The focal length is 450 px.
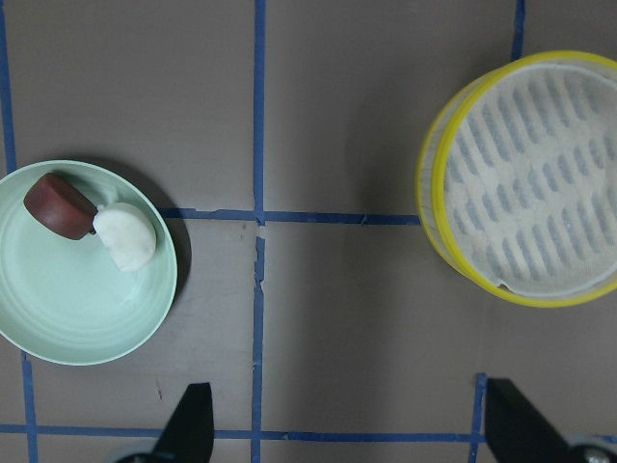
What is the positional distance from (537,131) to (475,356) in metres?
0.24

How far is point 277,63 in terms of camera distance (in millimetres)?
427

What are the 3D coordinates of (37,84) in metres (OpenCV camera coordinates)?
(-0.262, -0.142, 0.425)

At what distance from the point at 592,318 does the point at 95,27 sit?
58.0 cm

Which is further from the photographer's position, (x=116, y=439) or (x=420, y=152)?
(x=116, y=439)

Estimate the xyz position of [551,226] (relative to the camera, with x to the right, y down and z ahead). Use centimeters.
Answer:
(23.2, -0.7, 43.1)

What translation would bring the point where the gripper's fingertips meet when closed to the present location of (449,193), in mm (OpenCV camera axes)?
(118, -95, 262)

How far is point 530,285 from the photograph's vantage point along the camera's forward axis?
43.3cm

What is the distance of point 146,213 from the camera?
1.423 feet

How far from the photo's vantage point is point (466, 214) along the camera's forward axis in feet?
1.40

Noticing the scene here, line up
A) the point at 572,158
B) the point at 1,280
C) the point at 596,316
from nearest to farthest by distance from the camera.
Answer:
the point at 572,158
the point at 1,280
the point at 596,316

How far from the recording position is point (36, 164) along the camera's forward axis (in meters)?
0.41

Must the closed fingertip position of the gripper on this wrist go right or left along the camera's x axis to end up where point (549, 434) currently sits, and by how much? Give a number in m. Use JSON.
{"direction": "right", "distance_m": 0.048}

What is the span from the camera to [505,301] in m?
0.47

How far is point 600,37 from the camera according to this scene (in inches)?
16.87

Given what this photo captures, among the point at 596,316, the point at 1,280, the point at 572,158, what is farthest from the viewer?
the point at 596,316

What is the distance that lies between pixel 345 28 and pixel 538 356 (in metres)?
0.39

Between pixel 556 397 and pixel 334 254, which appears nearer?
pixel 334 254

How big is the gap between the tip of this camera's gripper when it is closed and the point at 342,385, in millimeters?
341

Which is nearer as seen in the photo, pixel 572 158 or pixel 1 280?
pixel 572 158

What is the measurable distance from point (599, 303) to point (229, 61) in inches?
17.89

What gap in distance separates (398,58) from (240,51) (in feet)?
0.49

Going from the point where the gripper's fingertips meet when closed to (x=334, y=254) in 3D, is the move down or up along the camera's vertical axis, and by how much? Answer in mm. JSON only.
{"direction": "up", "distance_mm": 36}

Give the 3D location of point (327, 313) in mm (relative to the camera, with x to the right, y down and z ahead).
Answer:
(17, 85, 470)

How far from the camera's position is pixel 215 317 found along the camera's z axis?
0.47 m

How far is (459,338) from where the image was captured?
47.7cm

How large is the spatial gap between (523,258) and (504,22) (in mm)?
227
